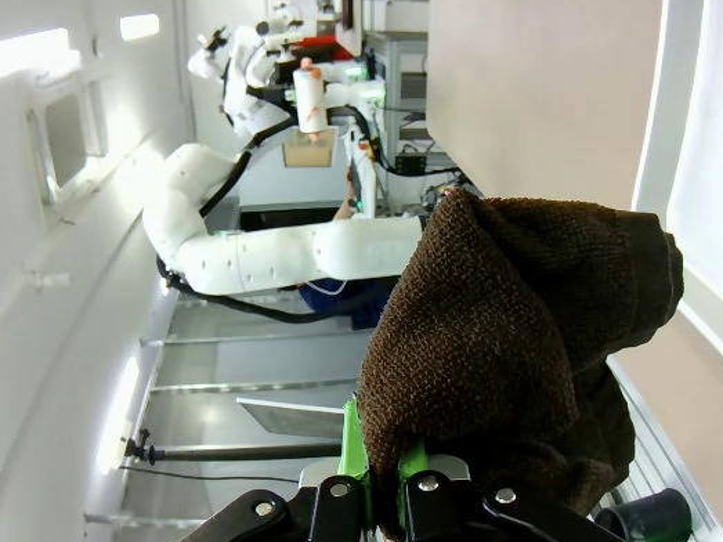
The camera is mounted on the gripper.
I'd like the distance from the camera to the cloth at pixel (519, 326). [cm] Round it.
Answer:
12
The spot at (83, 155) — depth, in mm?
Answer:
2732
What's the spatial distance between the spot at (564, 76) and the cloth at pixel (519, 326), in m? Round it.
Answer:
0.44
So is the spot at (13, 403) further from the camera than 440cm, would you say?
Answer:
no
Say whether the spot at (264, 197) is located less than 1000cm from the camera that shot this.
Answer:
yes
